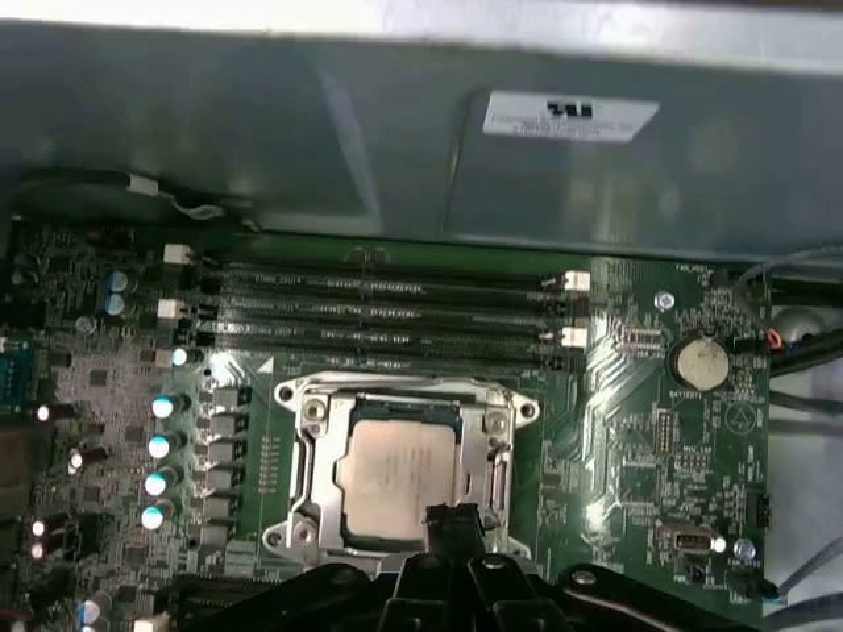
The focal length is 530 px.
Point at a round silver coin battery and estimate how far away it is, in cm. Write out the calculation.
Location: (698, 362)
Edges: (683, 344), (721, 383)
Size in pixels = √((721 - 683)² + (383 - 344)²) = 54 px
Actual size ≈ 2.1 cm
Distance from the camera = focal length × actual size / size in pixels = 530 × 2.1 / 54 = 20.6 cm
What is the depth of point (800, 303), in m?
0.223
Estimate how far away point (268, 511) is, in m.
0.201
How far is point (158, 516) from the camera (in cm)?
19.2
